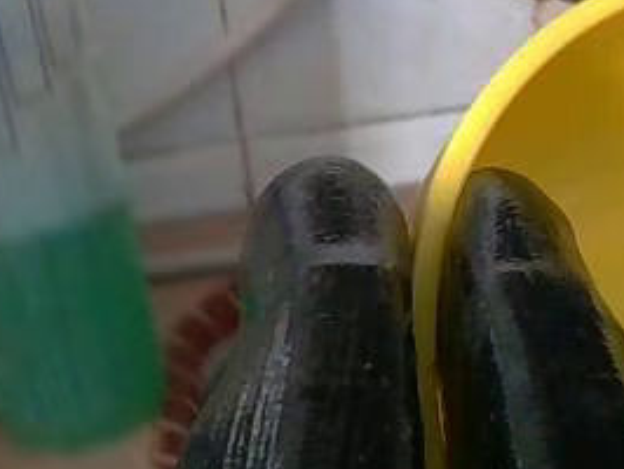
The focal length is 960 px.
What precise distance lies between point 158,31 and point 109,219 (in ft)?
0.592

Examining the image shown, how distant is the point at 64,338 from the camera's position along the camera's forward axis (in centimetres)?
31.3

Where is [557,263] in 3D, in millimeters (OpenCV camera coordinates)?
(20, 2, 78)

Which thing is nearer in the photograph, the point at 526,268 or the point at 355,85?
the point at 526,268

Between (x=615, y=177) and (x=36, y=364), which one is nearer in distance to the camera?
(x=615, y=177)

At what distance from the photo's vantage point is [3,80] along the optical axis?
0.275 m

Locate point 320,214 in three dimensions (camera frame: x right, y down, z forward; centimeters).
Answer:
(0.1, -0.2, 8.6)

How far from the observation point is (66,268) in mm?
304

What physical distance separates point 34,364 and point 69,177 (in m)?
0.065

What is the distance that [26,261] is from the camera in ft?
0.978

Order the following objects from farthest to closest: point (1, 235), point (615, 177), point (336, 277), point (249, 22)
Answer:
point (249, 22)
point (1, 235)
point (615, 177)
point (336, 277)

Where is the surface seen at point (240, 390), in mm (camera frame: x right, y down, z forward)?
(-5, 11, 67)

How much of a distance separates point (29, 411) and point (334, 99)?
0.236 meters

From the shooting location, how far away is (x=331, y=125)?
0.494 m

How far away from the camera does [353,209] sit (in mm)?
86

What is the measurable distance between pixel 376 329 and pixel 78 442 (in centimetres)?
27.9

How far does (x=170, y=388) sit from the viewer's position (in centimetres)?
36.2

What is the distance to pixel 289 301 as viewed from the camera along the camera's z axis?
7.3cm

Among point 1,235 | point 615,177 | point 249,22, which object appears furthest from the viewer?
point 249,22

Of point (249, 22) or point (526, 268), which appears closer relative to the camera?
point (526, 268)

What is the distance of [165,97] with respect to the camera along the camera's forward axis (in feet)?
1.529
